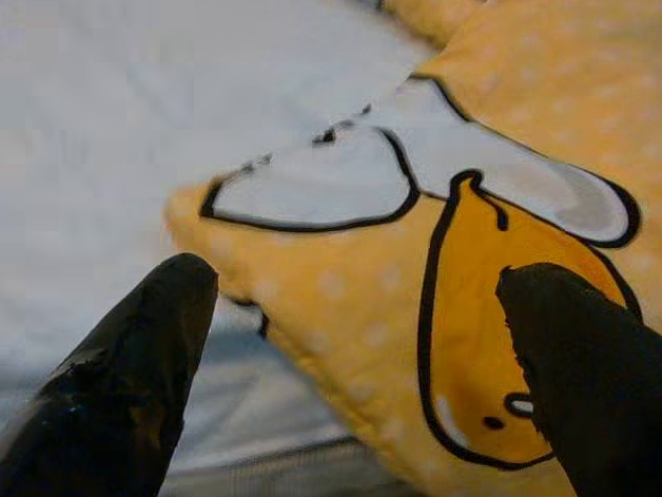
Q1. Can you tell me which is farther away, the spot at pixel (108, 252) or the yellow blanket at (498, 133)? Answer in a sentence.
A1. The yellow blanket at (498, 133) is further away.

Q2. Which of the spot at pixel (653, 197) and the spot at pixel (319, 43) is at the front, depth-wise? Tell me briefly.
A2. Should be the spot at pixel (653, 197).

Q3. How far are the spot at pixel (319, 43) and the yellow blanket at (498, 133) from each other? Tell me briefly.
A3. Roughly 16.9 cm.

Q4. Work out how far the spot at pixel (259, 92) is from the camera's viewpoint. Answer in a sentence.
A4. I'd estimate 30.1 cm.

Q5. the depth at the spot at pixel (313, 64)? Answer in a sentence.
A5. The spot at pixel (313, 64) sits about 32.7 cm away.

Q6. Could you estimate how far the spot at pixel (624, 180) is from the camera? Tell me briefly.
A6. Roughly 23.2 cm.

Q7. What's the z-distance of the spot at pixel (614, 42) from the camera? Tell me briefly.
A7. About 28.5 cm.

